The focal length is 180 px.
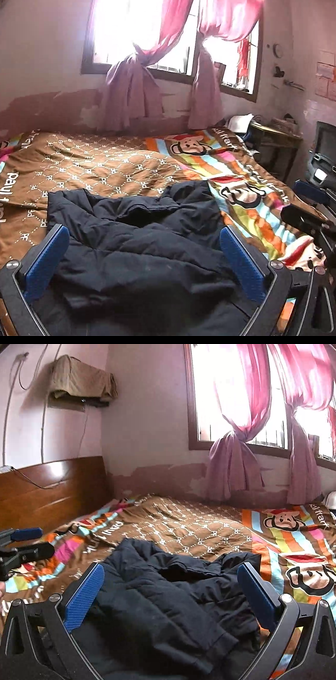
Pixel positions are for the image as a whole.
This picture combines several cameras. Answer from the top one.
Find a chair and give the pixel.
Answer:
(330, 152)

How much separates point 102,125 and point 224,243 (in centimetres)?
123.9

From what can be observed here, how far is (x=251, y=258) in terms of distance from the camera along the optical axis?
7.8 centimetres

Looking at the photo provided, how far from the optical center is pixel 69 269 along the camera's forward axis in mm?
268

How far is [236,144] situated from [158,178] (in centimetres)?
89.6

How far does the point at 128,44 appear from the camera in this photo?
1.069 meters

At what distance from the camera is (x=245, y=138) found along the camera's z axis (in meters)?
1.456

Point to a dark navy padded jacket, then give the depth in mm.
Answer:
(145,243), 357 mm

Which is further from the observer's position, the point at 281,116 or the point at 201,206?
the point at 281,116

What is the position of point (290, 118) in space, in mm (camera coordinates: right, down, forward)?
(1642, -652, 1947)

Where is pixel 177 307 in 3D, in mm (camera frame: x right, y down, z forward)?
(27, 259, 267)

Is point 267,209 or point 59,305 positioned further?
point 267,209

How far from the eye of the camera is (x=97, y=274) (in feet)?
0.915

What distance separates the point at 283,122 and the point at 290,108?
496 mm

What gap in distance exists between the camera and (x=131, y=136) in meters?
1.267

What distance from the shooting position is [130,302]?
0.248 metres

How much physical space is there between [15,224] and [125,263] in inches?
14.17

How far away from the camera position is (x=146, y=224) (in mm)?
455

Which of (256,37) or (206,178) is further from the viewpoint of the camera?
(256,37)
